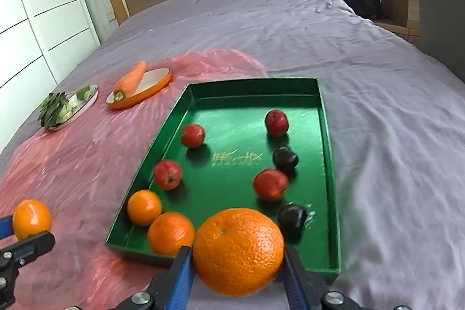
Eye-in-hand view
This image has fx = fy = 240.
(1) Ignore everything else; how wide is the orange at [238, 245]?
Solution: roughly 4.2 cm
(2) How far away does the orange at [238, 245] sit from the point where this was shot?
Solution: roughly 10.2 cm
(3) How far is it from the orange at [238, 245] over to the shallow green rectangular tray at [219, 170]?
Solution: roughly 19.1 cm
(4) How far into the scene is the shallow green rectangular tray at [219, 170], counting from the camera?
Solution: roughly 28.6 cm
